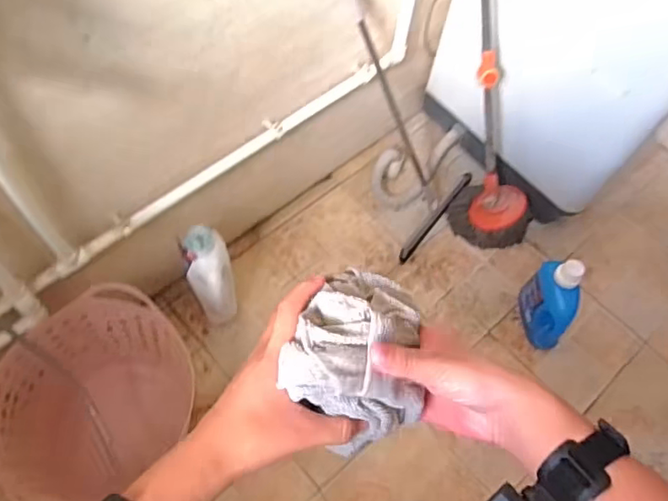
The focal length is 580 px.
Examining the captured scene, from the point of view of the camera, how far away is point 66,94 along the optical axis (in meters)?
0.898

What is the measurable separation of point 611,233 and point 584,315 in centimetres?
26.9

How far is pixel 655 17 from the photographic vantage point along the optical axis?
1.074 meters

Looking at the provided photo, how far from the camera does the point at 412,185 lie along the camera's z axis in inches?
66.88

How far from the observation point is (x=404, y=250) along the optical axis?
164.3 cm

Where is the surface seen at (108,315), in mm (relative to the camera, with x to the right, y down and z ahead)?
(-470, 134, 1217)

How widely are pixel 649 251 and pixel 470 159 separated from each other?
565 millimetres

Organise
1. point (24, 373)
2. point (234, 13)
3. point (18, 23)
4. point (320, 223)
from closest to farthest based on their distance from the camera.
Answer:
point (18, 23)
point (234, 13)
point (24, 373)
point (320, 223)

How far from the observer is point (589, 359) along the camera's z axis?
148.0 cm

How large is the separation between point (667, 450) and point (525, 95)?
92.1cm

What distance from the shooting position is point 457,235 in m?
1.663

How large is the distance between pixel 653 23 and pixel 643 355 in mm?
828

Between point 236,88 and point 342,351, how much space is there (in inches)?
34.82

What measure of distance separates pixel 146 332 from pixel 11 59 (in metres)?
0.667

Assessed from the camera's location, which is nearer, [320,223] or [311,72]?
[311,72]

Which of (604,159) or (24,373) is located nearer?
(24,373)

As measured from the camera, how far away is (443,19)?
149.2cm

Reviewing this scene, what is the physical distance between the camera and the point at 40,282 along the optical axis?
43.24 inches

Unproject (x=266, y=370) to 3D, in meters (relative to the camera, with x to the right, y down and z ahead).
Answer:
(-0.050, 0.088, 0.428)

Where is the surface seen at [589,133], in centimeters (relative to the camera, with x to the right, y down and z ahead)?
(59.6, -27.3, 136.5)

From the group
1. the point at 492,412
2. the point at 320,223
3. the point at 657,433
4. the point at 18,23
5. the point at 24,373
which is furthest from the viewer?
the point at 320,223

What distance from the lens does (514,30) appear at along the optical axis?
52.72 inches

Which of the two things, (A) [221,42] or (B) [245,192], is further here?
(B) [245,192]
